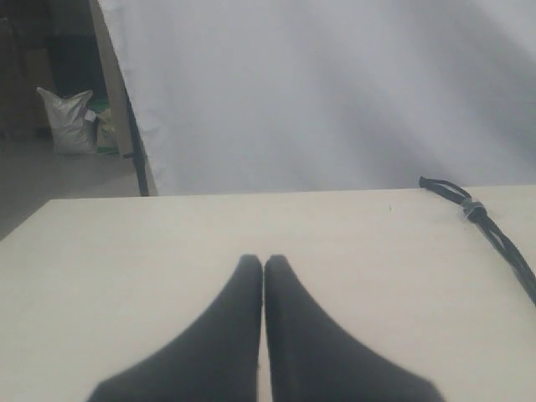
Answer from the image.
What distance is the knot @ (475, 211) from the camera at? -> ~23.4 in.
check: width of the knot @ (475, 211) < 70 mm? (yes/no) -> Yes.
